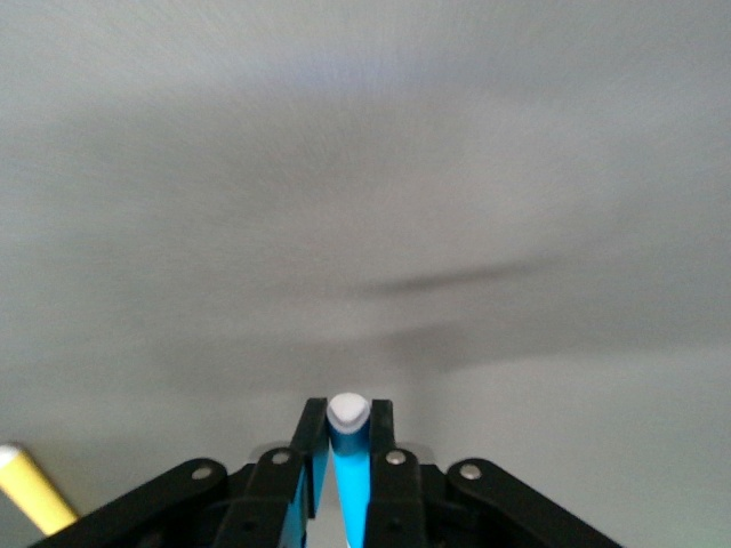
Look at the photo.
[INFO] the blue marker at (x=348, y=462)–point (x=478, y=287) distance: 8 cm
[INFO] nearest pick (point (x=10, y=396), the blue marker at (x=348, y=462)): The blue marker at (x=348, y=462)
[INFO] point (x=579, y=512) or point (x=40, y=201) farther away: Point (x=579, y=512)
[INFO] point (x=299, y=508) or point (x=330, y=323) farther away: Point (x=330, y=323)
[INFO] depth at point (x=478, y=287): 18 cm
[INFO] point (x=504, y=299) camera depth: 18 cm
